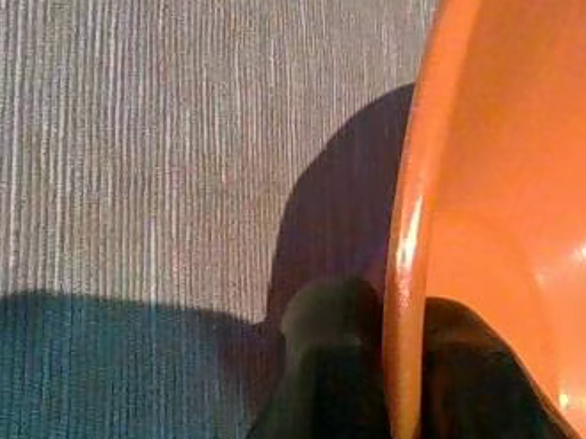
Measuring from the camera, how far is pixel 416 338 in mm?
72

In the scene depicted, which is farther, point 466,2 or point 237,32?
point 237,32

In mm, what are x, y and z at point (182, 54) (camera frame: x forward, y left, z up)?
(156, 23, 35)

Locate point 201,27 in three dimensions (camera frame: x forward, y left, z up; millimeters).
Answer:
(162, 20, 42)

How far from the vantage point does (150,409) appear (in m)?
0.133

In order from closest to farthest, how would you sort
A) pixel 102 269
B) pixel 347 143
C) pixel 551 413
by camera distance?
pixel 551 413 < pixel 102 269 < pixel 347 143

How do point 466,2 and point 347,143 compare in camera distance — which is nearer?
point 466,2

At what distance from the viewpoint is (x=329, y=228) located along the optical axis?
6.85 inches

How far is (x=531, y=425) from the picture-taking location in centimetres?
6.4

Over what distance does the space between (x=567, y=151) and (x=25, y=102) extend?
0.383ft

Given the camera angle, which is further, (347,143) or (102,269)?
(347,143)

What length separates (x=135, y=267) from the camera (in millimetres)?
137

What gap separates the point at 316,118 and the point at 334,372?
118mm

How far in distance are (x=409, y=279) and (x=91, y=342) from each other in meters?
0.074

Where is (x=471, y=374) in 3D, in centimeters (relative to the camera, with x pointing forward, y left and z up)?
(7.0, -1.8, -1.5)

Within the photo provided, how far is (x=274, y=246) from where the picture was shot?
0.162 metres

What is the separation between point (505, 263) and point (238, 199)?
65 mm

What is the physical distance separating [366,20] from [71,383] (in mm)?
128

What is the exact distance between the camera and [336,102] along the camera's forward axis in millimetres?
187

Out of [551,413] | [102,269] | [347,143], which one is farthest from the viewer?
[347,143]

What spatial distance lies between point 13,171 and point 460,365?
0.088 meters

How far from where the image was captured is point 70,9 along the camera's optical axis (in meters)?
0.141

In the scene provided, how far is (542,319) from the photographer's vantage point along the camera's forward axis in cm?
18.1
